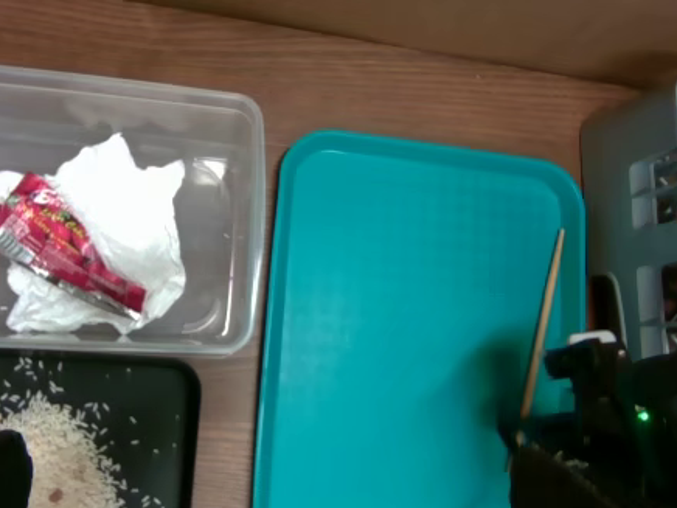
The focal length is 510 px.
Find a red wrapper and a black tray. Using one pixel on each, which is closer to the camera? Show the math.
Red wrapper: at (34, 232), depth ≈ 37.8 cm
Black tray: at (149, 387), depth ≈ 42.3 cm
Depths: 37.8 < 42.3
Closer: red wrapper
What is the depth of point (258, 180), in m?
0.36
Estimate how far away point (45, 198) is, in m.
0.38
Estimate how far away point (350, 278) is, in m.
0.46
